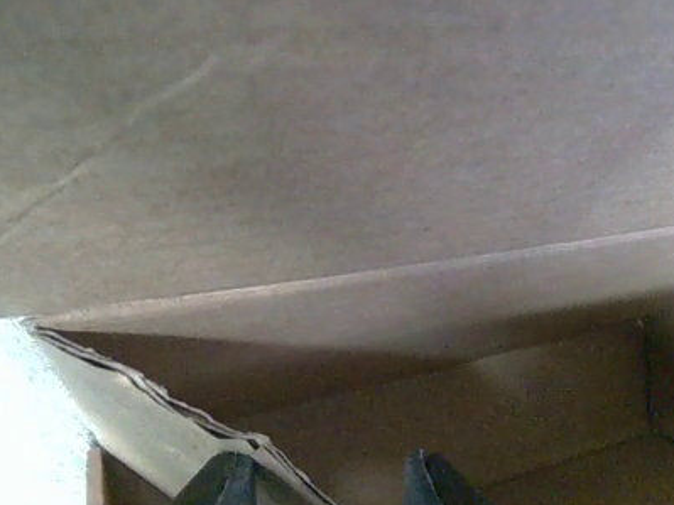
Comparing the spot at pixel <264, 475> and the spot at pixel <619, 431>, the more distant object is the spot at pixel <619, 431>.
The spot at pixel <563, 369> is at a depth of twenty-eight centimetres.
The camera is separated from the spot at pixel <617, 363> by twenty-eight centimetres.
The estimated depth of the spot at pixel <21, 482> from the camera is twenty-three centimetres.
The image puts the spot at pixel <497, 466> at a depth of twenty-seven centimetres.
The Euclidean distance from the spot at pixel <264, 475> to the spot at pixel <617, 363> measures twenty-three centimetres.
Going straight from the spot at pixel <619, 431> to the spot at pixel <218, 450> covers twenty-four centimetres.
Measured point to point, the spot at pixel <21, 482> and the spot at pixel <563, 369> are twenty-one centimetres apart.
